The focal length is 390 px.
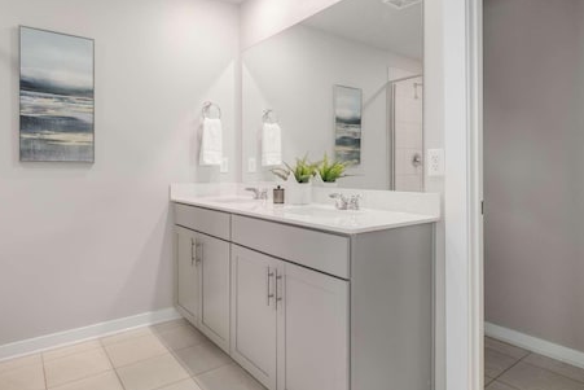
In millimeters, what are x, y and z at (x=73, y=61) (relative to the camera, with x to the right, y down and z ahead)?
(-1387, -847, 2350)

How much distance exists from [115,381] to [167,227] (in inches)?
42.2

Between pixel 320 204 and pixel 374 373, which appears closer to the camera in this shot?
pixel 374 373

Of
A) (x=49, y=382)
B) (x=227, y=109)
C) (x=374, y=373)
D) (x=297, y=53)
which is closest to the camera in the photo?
(x=374, y=373)

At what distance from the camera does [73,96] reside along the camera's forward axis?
2361 millimetres

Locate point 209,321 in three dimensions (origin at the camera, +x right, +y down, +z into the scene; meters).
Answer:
(-0.50, 0.76, 2.37)

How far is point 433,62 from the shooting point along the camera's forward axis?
170 cm

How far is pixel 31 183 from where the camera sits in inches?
90.6

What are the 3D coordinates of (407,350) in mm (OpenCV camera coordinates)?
(468, 628, 1637)

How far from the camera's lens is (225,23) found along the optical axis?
9.91 ft

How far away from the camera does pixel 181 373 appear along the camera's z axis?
84.2 inches

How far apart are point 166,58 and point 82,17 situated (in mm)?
581

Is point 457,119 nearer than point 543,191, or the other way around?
point 457,119

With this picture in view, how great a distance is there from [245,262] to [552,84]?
2.03m

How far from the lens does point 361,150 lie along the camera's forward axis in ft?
7.15

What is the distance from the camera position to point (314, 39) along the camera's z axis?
7.81 feet

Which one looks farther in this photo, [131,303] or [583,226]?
[131,303]

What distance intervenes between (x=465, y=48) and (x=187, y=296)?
221 centimetres

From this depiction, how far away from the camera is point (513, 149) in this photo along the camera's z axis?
2.44m

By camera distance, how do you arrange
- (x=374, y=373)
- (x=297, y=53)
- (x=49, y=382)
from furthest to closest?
(x=297, y=53) → (x=49, y=382) → (x=374, y=373)

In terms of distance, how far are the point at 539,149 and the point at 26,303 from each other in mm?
3210

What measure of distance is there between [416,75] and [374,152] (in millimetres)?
454

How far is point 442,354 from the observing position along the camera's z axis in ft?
5.72
